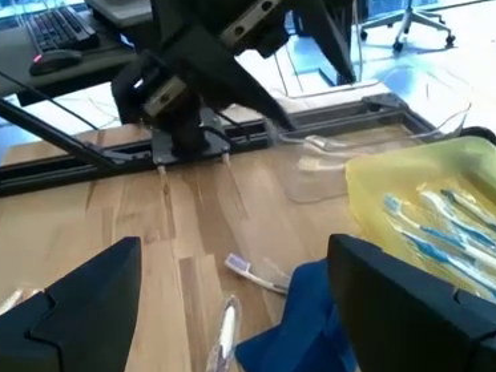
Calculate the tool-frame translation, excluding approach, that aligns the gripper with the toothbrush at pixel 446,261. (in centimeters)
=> right: 24.0; down: 18.0
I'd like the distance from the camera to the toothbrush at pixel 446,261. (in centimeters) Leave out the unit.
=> 44.0
